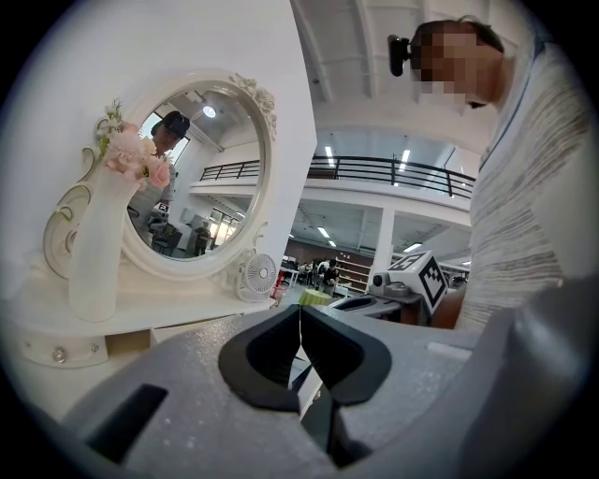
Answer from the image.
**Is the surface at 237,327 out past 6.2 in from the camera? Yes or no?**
No

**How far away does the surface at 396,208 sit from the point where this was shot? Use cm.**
233.1 cm

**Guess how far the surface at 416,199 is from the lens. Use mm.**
2205 mm

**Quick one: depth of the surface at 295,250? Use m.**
5.565 m

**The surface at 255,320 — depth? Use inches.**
2.9 in

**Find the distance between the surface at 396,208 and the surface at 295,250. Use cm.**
394.6 cm

